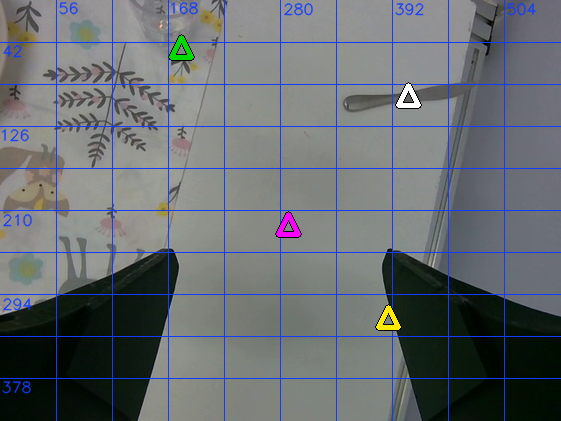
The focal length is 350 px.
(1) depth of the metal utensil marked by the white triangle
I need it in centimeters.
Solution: 40.5 cm.
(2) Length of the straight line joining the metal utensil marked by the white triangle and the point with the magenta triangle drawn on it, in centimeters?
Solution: 21.1 cm.
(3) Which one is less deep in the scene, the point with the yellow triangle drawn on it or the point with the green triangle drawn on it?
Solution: The point with the green triangle drawn on it.
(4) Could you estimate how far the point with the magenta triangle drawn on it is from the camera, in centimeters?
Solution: 36.1 cm.
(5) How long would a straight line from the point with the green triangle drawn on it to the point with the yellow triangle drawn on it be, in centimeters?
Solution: 36.4 cm.
